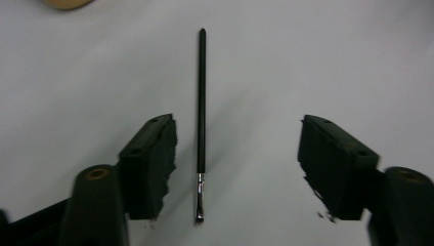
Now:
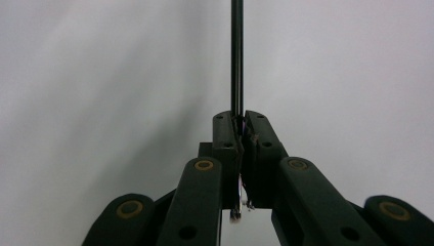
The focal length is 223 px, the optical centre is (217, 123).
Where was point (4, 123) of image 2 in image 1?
[28, 117]
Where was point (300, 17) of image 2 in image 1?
[289, 65]
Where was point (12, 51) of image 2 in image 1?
[52, 60]
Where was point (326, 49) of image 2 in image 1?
[308, 91]
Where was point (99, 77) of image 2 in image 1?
[121, 89]
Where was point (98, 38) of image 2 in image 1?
[126, 59]
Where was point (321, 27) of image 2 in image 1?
[305, 74]
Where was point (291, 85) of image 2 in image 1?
[280, 116]
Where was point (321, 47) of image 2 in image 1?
[305, 89]
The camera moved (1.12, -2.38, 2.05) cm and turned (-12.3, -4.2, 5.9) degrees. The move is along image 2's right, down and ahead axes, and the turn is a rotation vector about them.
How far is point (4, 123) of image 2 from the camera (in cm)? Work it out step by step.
Match in image 1: (28, 117)
Lens distortion: small
Without the rotation = (28, 117) rotated by (12.3, 4.2, -5.9) degrees = (49, 88)
Disparity in x = 49 - 4 = 45 px
Pixels from centre = 49 - 217 = -168 px
Depth = (focal length · move right - pixels from centre · move ahead) / disparity = (223 · 1.12 - (-168) · 2.05) / 45 = (249.76 - (-344.4)) / 45 = 594.16 / 45 = 13.2 cm
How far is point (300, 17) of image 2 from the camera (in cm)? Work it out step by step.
Match in image 1: (289, 65)
Lens distortion: small
Without the rotation = (289, 65) rotated by (12.3, 4.2, -5.9) degrees = (305, -2)
Disparity in y = -2 - 17 = -19 px
Pixels from centre = -2 - 123 = -125 px
Depth = (focal length · move down - pixels from centre · move ahead) / disparity = (223 · (-2.38) - (-125) · 2.05) / (-19) = (-530.74 - (-256.25)) / (-19) = -274.49 / (-19) = 14.4 cm
